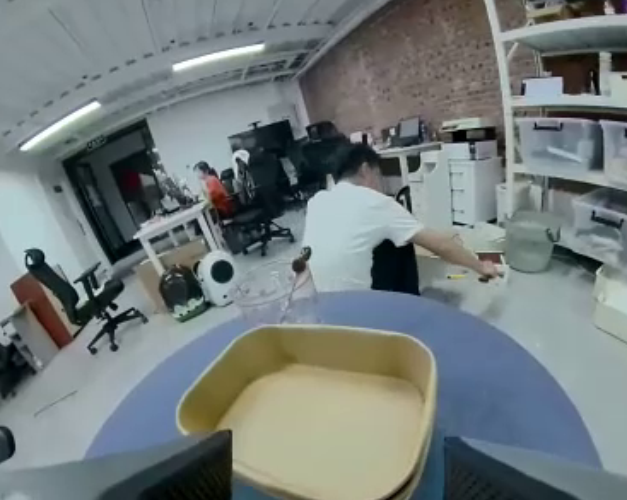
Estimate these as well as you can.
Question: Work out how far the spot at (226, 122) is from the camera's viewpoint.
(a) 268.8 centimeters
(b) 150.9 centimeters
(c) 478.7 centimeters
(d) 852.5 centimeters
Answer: (c)

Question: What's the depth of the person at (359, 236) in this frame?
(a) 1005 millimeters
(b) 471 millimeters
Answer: (a)

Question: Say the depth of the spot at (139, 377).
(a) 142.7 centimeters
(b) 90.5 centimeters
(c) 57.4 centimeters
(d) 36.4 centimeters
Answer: (a)

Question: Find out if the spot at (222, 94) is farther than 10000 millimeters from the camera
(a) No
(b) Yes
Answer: (a)

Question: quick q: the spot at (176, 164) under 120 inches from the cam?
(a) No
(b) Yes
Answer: (a)

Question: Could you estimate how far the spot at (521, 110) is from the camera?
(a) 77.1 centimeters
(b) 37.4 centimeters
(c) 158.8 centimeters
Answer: (c)

